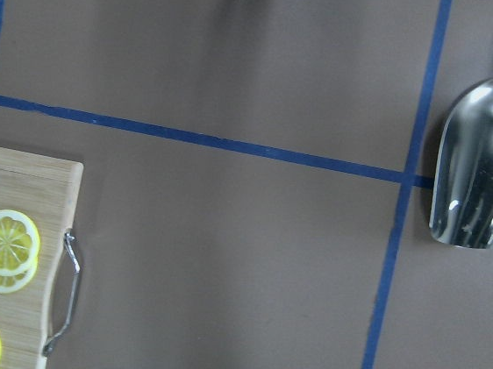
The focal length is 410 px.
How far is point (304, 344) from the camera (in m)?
0.366
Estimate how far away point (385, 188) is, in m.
0.361
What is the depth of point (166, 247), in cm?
37.5
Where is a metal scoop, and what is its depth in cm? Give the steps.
Position in the image: (462, 195)
Edges: (461, 96), (461, 245)
Size in pixels = 245 - 96 = 149 px
True size ≈ 12.7 cm
Depth = focal length * true size / size in pixels = 410 * 12.7 / 149 = 34.9 cm
